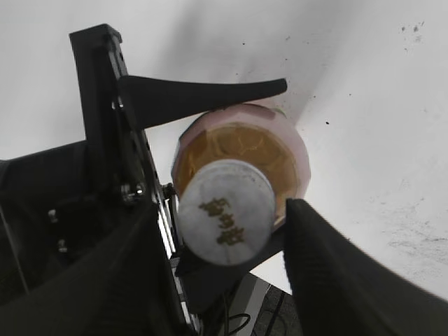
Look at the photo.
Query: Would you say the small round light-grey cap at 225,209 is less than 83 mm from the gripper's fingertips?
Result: Yes
